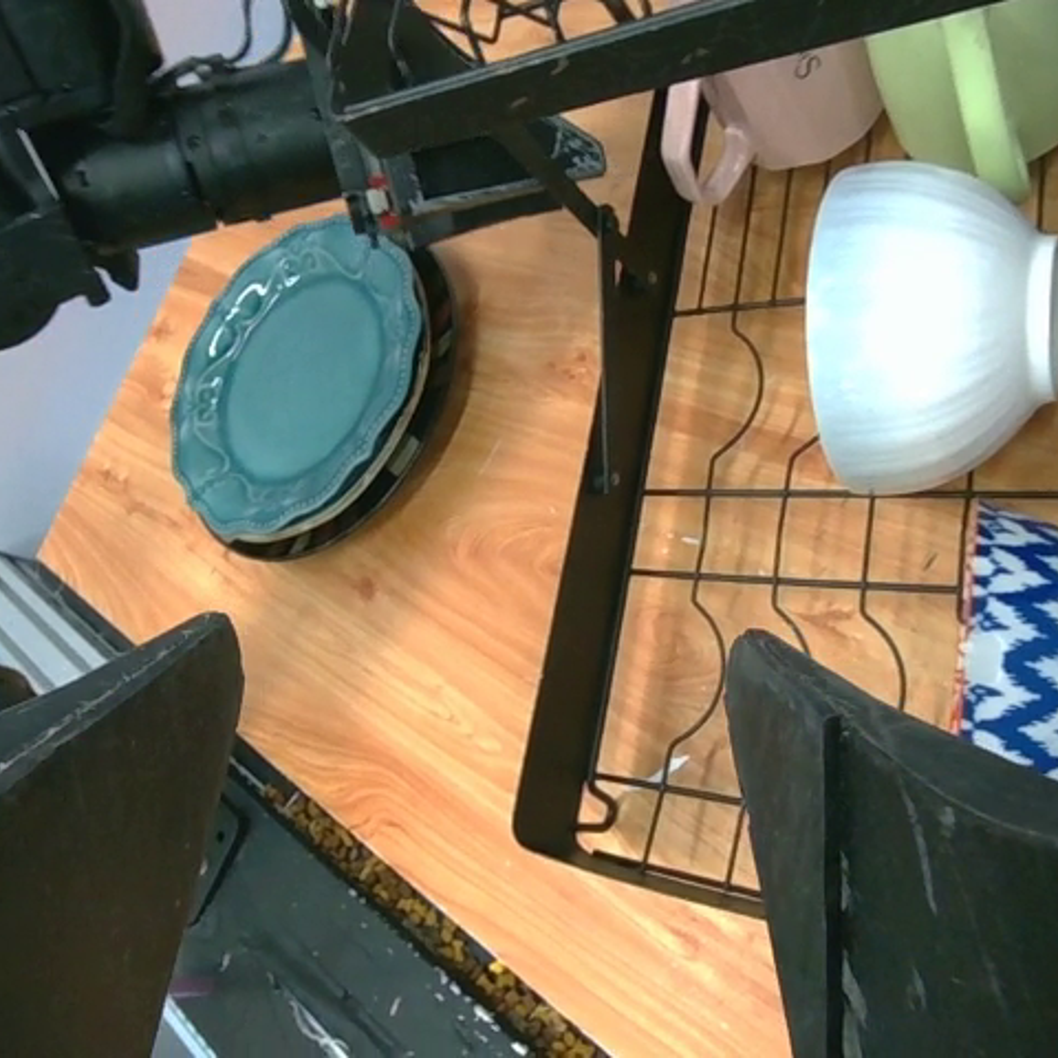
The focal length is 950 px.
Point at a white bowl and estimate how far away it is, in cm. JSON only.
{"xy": [937, 303], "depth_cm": 28.6}
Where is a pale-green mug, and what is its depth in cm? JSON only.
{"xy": [990, 71], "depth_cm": 30.3}
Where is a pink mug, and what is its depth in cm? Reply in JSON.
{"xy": [796, 104], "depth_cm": 40.0}
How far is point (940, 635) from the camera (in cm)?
36.6
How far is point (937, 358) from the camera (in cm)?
28.9
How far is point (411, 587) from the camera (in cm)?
52.5
